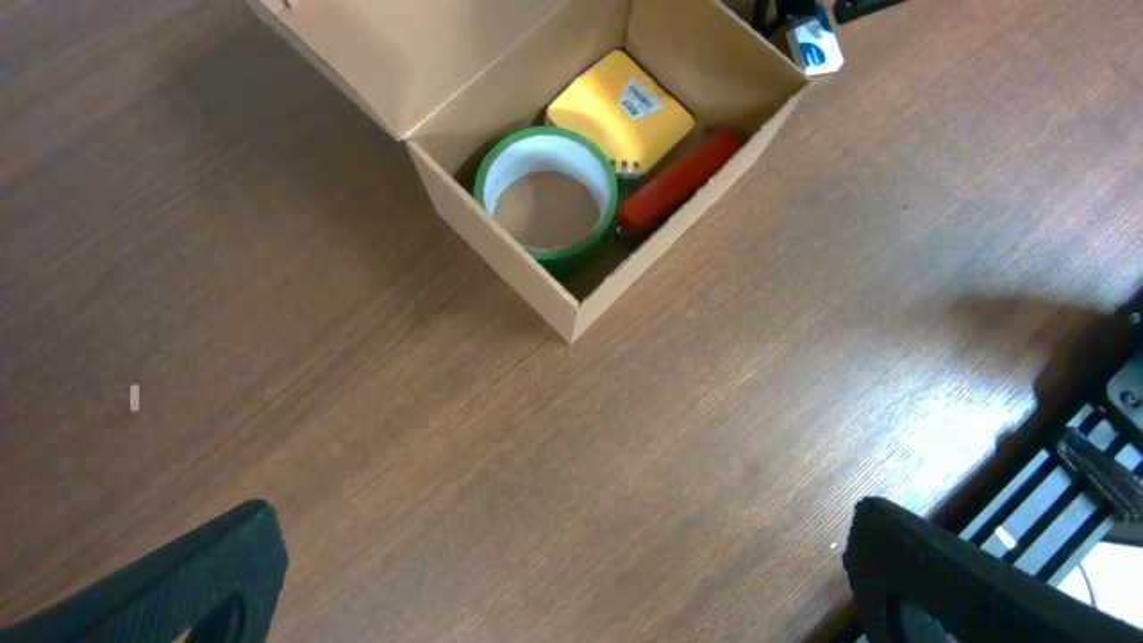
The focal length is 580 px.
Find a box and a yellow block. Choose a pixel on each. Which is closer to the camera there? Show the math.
Box: pixel (454, 68), depth: about 32.7 cm
Yellow block: pixel (613, 106), depth: about 40.6 cm
Comparison: 32.7 < 40.6
Closer: box
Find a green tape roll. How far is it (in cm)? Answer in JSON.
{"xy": [542, 149], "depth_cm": 38.7}
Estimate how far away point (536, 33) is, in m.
0.338
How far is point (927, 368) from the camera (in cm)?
39.8
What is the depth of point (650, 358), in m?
0.394
